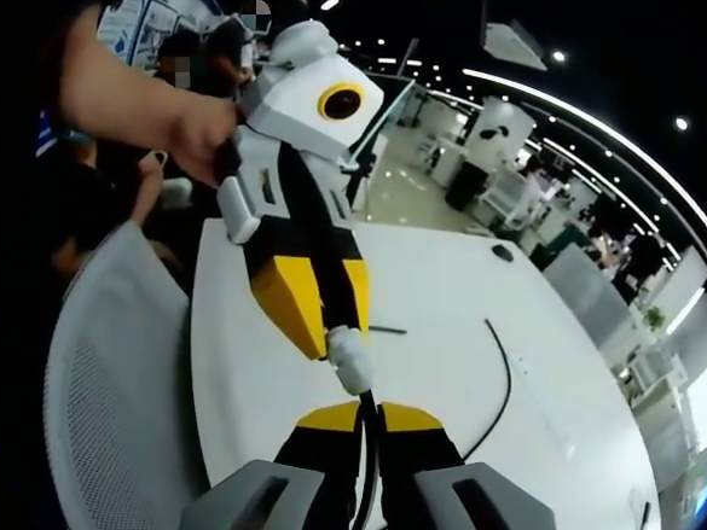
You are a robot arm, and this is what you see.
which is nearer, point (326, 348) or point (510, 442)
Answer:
Point (326, 348), by the look of it.
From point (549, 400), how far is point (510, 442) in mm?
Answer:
Somewhere around 192 millimeters.
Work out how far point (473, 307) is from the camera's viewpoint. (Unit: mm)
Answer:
Maybe 546 millimeters.
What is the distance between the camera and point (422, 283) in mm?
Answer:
About 553 millimeters.
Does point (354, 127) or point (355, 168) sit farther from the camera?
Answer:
Farther: point (355, 168)
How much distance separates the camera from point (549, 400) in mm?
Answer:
385 millimeters, roughly.
